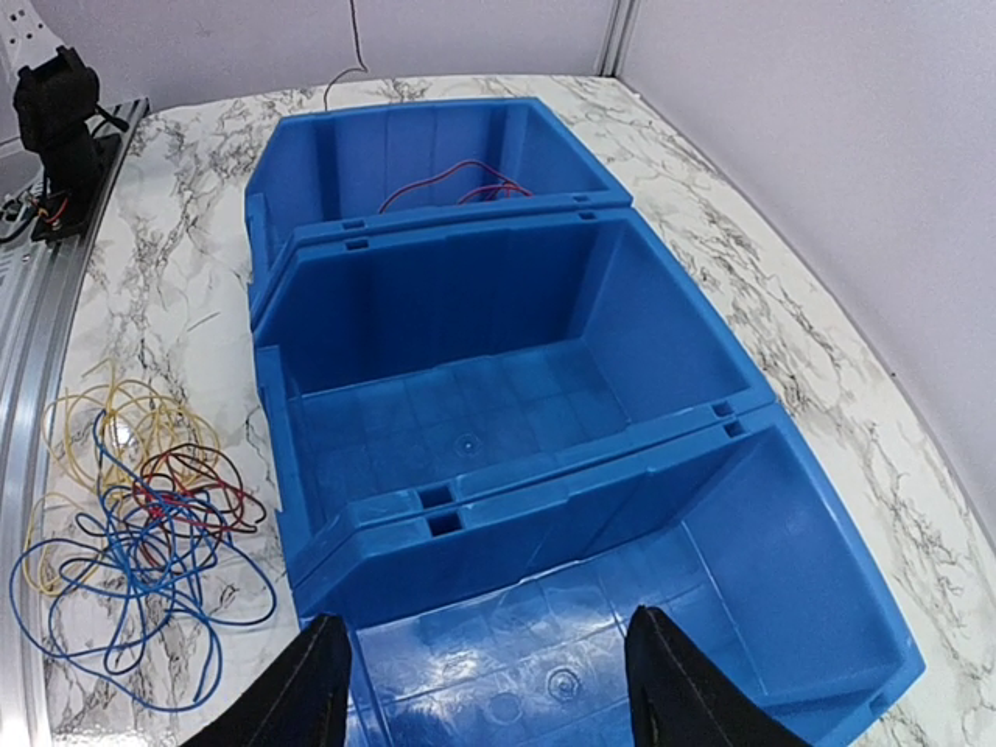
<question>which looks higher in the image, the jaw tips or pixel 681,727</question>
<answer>the jaw tips</answer>
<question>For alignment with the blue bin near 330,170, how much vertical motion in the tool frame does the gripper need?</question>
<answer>2.3 inches up</answer>
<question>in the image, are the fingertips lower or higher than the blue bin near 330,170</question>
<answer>lower</answer>
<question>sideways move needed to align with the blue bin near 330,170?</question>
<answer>4.6 inches left</answer>
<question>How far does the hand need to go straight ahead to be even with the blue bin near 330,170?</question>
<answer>roughly 13.6 inches</answer>
